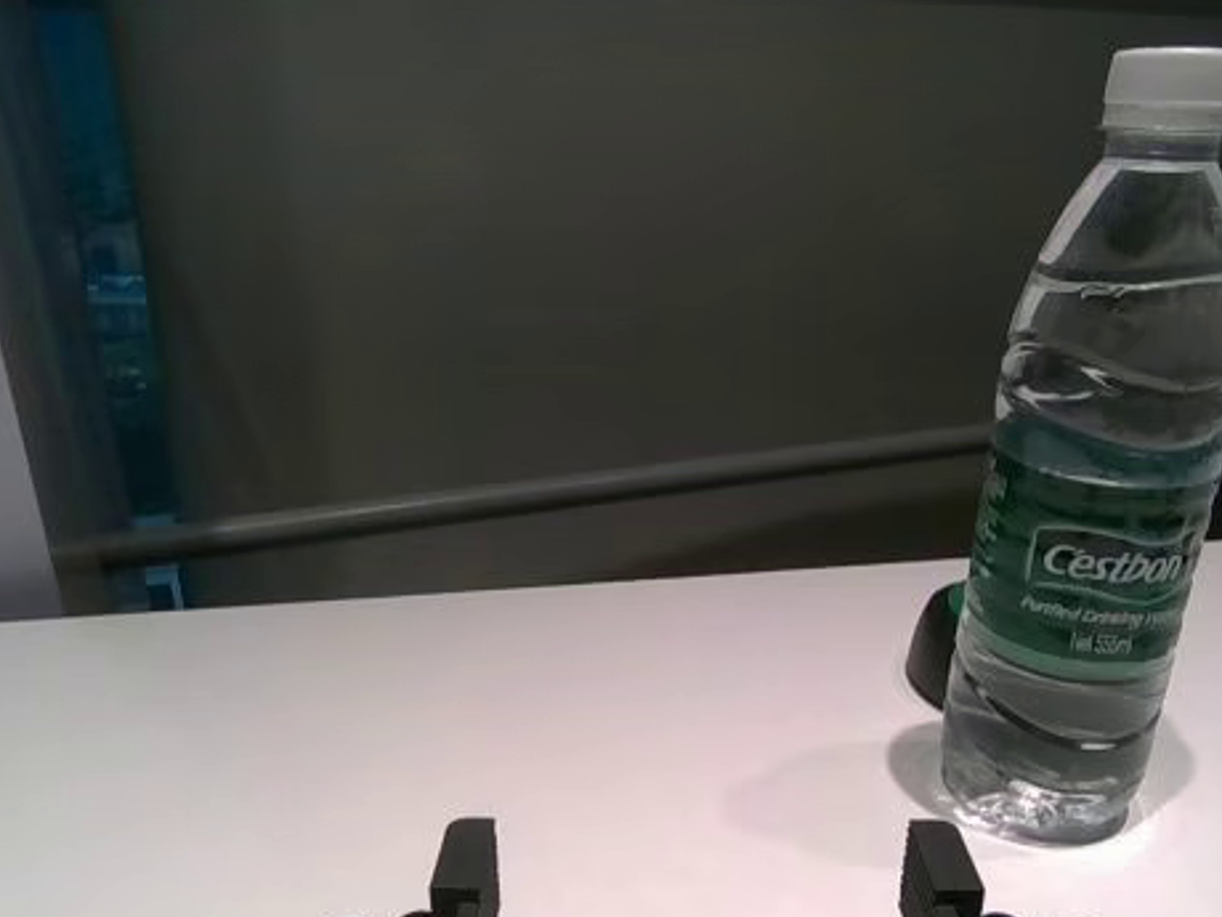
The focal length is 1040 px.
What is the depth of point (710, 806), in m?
0.352
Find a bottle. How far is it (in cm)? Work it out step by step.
Position in the image: (1119, 381)
Edges: (1023, 839), (1189, 48)
Apparent size = sqrt((1189 - 1023)^2 + (839 - 48)^2) = 808 px
True size ≈ 22.8 cm
Depth = focal length * true size / apparent size = 1040 * 22.8 / 808 = 29.3 cm
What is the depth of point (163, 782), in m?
0.360
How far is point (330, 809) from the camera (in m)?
0.348
